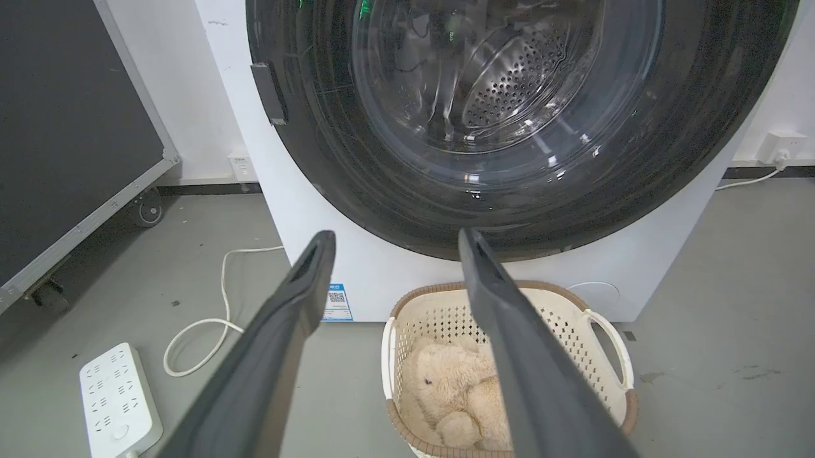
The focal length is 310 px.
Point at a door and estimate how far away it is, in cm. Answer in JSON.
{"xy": [332, 159], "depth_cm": 36.4}
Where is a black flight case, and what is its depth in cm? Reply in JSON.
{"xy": [63, 127], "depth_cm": 68.7}
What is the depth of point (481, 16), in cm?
32.3
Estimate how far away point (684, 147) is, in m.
0.31
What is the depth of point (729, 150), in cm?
35.3
